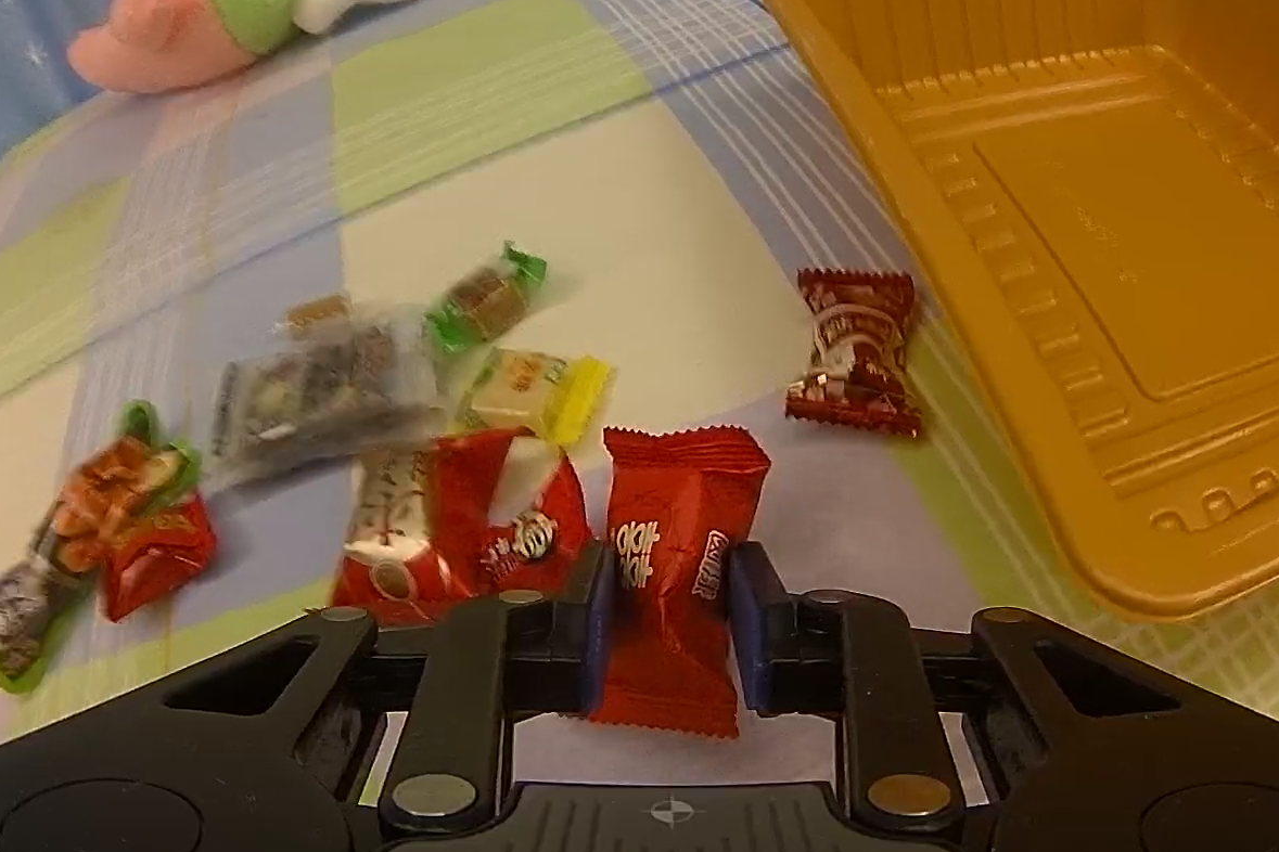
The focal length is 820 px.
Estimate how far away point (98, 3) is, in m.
0.58
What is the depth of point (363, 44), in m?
0.46
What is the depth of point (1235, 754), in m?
0.05
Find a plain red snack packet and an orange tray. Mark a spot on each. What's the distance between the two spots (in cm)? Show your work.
Plain red snack packet: at (681, 505), depth ~ 14.2 cm
Orange tray: at (1229, 250), depth ~ 21.7 cm
Gap across the image ~ 19.1 cm
Depth gap = 21.7 - 14.2 = 7.5 cm
Total distance = sqrt(gap across the image**2 + depth gap**2) = sqrt(19.1**2 + 7.5**2) = 20.5 cm
